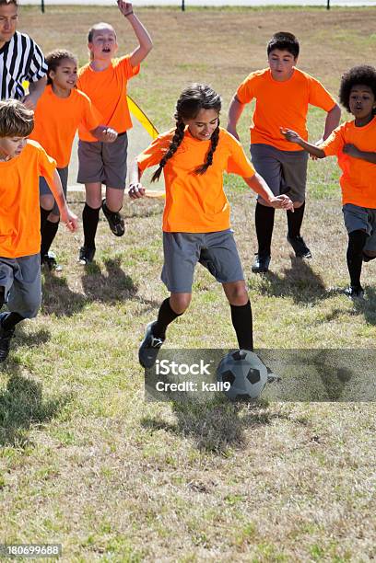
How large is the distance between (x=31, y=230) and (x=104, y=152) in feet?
8.50

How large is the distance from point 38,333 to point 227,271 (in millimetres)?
1635

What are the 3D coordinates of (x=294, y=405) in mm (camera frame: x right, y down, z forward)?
(614, 715, 4797)

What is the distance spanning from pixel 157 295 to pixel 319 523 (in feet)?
11.3

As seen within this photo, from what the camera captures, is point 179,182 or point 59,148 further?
point 59,148

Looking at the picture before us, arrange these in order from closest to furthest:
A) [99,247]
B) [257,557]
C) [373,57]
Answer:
[257,557]
[99,247]
[373,57]

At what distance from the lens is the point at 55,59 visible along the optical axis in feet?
22.1

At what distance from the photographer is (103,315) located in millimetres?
6344

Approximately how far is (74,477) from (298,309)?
2878mm

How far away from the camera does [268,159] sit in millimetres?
7359

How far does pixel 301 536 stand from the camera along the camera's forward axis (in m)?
3.50

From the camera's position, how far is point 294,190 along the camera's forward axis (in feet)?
25.0

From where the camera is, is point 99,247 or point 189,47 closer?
point 99,247

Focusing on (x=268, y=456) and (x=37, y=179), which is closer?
(x=268, y=456)

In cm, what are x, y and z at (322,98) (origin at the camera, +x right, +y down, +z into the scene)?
(118, -161, 731)

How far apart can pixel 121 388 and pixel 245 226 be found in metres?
4.04

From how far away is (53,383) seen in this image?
16.6 ft

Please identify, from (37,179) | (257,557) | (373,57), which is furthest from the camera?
(373,57)

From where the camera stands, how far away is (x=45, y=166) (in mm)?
5125

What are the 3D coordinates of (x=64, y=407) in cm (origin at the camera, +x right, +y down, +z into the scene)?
(-71, 72, 476)

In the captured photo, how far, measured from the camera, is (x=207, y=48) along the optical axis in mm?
29000

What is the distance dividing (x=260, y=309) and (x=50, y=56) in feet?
8.89

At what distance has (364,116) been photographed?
655 centimetres
